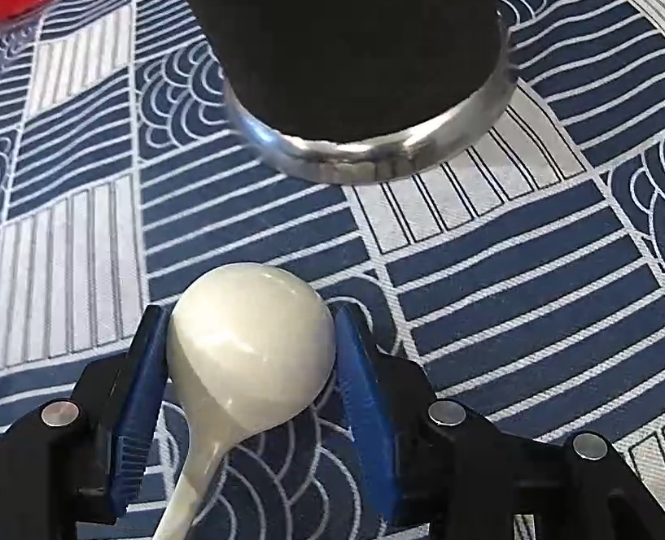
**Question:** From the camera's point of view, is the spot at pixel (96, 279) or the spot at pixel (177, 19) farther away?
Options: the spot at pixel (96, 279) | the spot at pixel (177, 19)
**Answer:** the spot at pixel (177, 19)

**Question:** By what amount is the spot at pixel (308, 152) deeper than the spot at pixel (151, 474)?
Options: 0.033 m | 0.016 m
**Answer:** 0.033 m

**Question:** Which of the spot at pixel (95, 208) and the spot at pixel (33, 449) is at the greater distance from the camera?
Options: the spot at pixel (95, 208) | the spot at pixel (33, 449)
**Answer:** the spot at pixel (95, 208)

